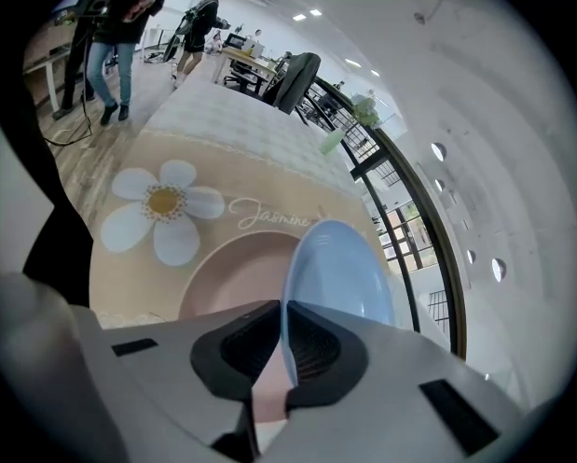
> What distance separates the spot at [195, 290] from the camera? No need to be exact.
12 cm.
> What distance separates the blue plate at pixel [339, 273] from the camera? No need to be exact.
18 cm.
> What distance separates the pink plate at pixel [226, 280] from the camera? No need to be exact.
15 cm.
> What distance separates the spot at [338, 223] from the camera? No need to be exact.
19 cm.
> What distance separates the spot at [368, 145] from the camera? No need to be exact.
367 cm.
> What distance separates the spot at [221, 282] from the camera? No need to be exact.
15 cm.
